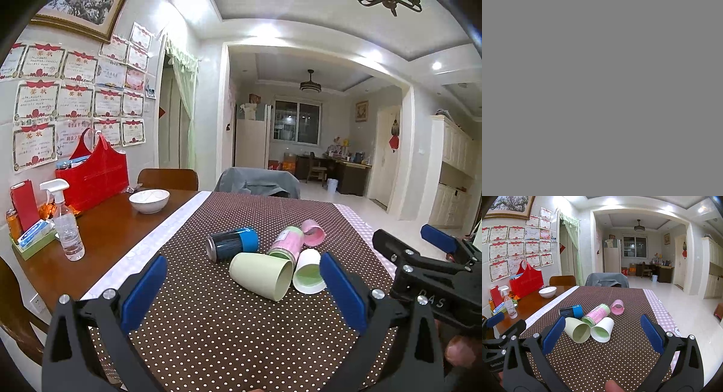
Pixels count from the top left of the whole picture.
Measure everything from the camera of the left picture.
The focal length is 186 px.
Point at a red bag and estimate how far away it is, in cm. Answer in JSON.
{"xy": [93, 177], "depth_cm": 64.3}
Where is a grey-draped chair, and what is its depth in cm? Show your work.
Location: (259, 182)
Edge pixels: (218, 178), (300, 185)
Apparent size = sqrt((300 - 218)**2 + (185 - 178)**2) = 82 px
True size ~ 50.9 cm
Distance = focal length * true size / apparent size = 186 * 50.9 / 82 = 115.5 cm
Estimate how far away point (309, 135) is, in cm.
480.5
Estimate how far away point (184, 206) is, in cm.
73.4
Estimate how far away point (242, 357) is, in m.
0.193
